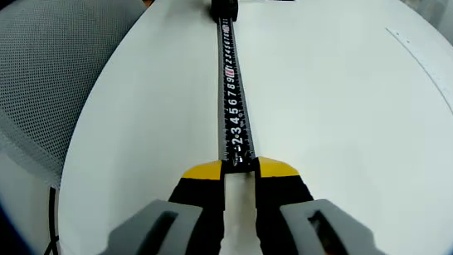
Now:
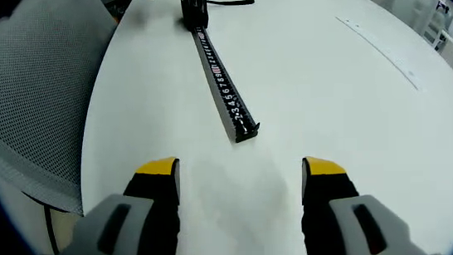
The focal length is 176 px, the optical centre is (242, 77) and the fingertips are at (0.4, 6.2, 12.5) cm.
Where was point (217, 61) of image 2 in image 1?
[234, 60]
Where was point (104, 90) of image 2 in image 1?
[112, 74]
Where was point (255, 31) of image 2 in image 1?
[291, 31]
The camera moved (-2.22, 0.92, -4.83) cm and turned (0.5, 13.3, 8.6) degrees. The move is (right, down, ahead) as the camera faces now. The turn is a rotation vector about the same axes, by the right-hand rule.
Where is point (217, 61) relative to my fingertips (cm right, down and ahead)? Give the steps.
Match in image 1: (234, 60)
Lens distortion: small
With the camera's turn undone = (234, 60) rotated by (-0.5, -13.3, -8.6) degrees = (190, 65)
Disparity in x = 190 - 217 = -27 px
Pixels from centre = 190 - 242 = -52 px
Depth = (focal length * move right - pixels from centre * move ahead) / disparity = (176 * (-2.22) - (-52) * (-4.83)) / (-27) = (-390.72 - 251.16) / (-27) = -641.88 / (-27) = 23.8 cm
Right of the camera = (x - centre x) * depth / focal length = (217 - 242) * 23.8 / 176 = -3.4 cm
Down from the camera = (y - centre y) * depth / focal length = (61 - 77) * 23.8 / 176 = -2.2 cm
From the fingertips = (right, down, depth) - fingertips = (-3.4, -2.2, 23.8) - (0.4, 6.2, 12.5) = (-3.8, -8.4, 11.3) cm
Between the fingers? no
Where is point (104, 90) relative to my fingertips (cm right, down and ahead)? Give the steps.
Match in image 1: (112, 74)
Lens distortion: noticeable, but triangulation still works here
With the camera's turn undone = (112, 74) rotated by (-0.5, -13.3, -8.6) degrees = (36, 103)
Disparity in x = 36 - 104 = -68 px
Pixels from centre = 36 - 242 = -206 px
Depth = (focal length * move right - pixels from centre * move ahead) / disparity = (176 * (-2.22) - (-206) * (-4.83)) / (-68) = (-390.72 - 994.98) / (-68) = -1385.7 / (-68) = 20.4 cm
Right of the camera ~ -20.8 cm
Down from the camera ~ 2.0 cm
From the fingertips = (right, down, depth) - fingertips = (-20.8, 2.0, 20.4) - (0.4, 6.2, 12.5) = (-21.2, -4.2, 7.9) cm
Between the fingers? no
